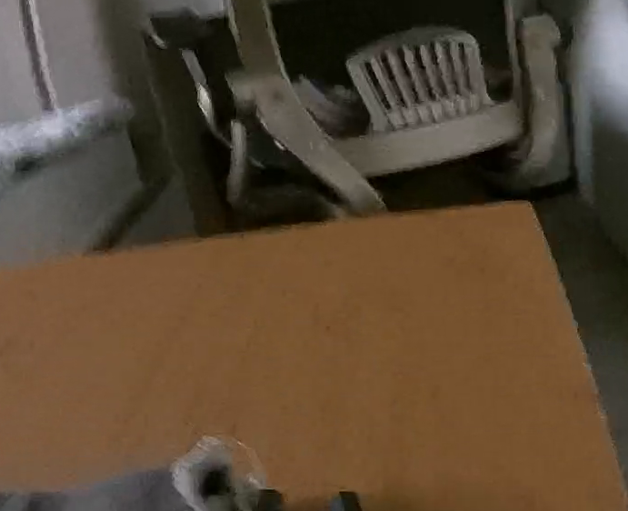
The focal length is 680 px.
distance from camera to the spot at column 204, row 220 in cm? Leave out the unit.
156
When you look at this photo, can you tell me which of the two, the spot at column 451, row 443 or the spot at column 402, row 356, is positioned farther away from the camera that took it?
spot at column 402, row 356
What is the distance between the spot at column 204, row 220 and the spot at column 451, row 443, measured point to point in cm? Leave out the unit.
138
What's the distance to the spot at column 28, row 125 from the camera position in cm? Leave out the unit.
121
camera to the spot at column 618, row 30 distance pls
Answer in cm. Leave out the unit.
114
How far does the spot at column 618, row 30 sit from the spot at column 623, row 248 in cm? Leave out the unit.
46
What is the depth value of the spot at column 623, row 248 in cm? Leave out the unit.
133
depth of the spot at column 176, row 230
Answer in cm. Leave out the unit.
142
